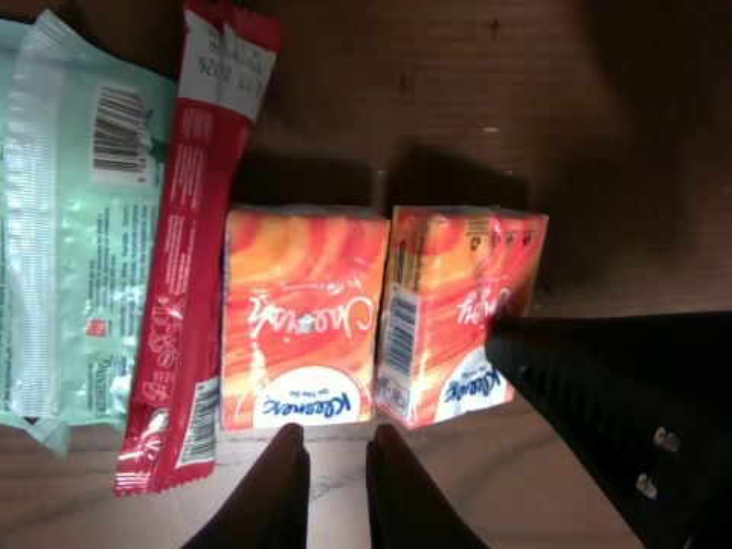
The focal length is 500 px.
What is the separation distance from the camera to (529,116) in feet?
0.62

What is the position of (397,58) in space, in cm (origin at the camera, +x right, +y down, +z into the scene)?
(1.0, -7.3, 16.9)

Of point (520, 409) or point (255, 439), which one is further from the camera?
point (520, 409)

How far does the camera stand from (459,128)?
18.2cm

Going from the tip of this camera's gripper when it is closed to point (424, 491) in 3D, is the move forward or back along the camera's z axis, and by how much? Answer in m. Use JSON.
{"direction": "back", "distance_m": 0.027}

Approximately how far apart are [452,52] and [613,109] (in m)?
0.07

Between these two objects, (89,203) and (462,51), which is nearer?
(89,203)

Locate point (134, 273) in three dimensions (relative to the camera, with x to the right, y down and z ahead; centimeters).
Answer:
(-6.8, 0.0, 14.1)

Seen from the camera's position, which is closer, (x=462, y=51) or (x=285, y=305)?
(x=285, y=305)

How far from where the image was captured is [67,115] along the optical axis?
127 mm

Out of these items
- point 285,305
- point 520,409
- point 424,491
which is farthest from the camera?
point 520,409

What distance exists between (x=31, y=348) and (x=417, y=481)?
12.4 cm

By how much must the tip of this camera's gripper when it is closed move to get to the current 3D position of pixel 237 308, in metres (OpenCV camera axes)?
(-0.032, -0.023, 0.054)

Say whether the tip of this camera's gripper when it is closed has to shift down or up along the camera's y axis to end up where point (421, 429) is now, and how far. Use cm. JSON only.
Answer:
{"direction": "down", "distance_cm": 3.3}

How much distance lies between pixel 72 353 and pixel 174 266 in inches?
1.61

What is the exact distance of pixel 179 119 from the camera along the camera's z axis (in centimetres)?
13.6

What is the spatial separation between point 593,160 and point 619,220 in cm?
3.0

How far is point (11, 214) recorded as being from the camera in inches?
5.05

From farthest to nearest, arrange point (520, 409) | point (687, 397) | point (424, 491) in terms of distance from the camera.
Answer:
point (520, 409) → point (687, 397) → point (424, 491)

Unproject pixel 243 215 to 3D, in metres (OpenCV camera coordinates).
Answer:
(-0.036, -0.017, 0.144)

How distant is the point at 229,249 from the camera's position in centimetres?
14.5

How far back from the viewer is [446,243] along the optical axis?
0.517 ft

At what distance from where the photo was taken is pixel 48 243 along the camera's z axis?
0.13 meters

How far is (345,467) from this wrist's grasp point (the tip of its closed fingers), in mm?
125

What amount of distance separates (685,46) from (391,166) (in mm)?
127

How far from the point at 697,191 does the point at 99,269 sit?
0.24 m

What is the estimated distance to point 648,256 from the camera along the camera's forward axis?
223mm
